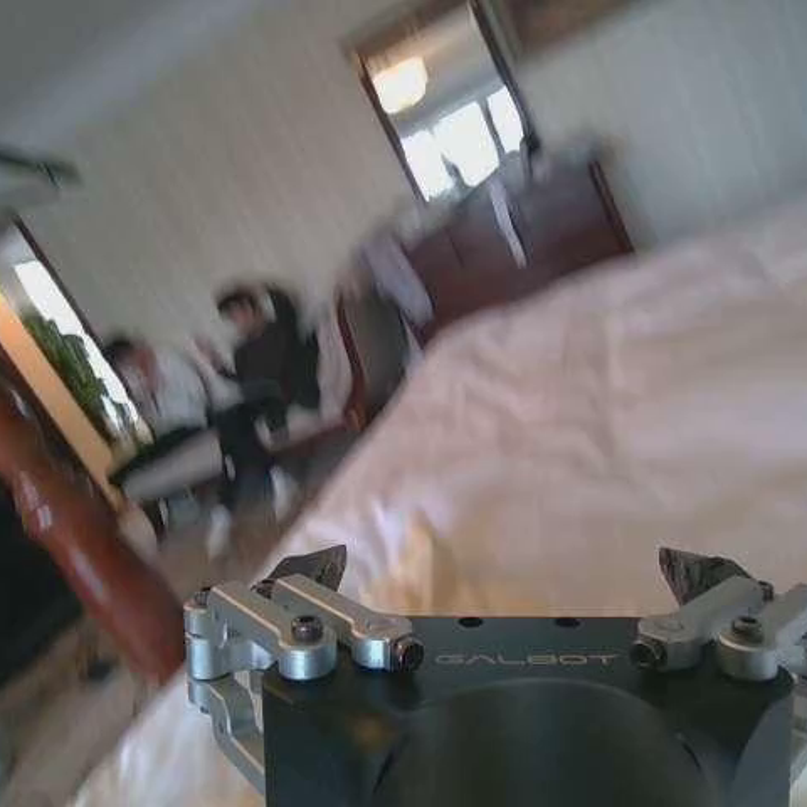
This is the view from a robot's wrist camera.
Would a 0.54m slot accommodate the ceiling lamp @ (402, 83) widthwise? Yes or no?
Yes.
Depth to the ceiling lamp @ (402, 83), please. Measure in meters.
3.349m.
